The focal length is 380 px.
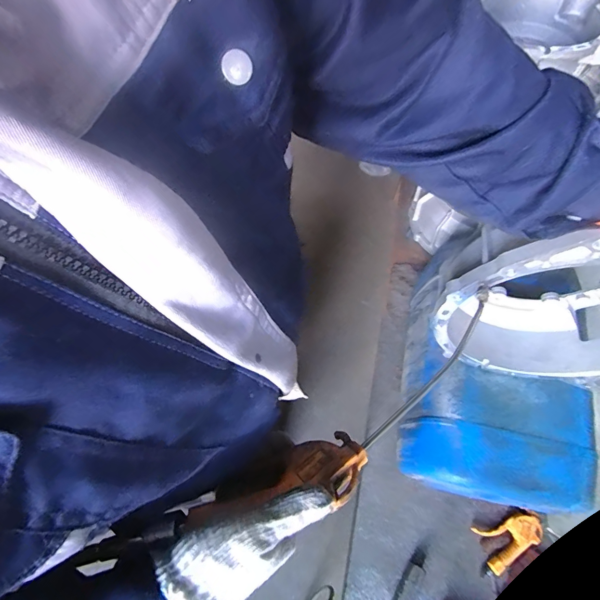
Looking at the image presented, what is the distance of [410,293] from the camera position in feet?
3.092

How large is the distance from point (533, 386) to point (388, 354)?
324 mm

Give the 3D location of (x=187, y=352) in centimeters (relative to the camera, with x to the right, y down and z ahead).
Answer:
(-5.6, 2.6, 18.8)

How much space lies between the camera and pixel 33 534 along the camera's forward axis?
0.155m

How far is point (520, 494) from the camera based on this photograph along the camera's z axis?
1.873 ft

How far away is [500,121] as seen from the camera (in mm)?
271

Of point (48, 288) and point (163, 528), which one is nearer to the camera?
point (48, 288)

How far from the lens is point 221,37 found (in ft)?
0.533

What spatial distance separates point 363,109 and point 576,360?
1.828 feet

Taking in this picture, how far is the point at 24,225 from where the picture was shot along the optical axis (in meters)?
0.135

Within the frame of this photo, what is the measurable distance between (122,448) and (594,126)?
370 mm

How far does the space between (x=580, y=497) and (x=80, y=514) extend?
0.691m

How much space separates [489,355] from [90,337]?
0.629 m

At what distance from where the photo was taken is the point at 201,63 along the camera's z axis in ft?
0.529

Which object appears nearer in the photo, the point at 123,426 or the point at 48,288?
the point at 48,288

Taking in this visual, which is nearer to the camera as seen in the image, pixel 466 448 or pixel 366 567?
pixel 466 448

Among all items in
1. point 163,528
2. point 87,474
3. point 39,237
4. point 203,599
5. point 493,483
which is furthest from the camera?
point 493,483

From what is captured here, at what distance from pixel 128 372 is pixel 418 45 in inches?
9.91

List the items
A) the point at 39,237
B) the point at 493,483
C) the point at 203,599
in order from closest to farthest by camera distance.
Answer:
1. the point at 39,237
2. the point at 203,599
3. the point at 493,483

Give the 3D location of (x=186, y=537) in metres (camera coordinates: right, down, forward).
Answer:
(-0.073, 0.154, 0.244)

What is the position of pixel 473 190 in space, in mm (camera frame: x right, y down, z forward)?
(154, -97, 336)

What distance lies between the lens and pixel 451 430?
1.978 ft

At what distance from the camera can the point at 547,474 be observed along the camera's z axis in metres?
0.573
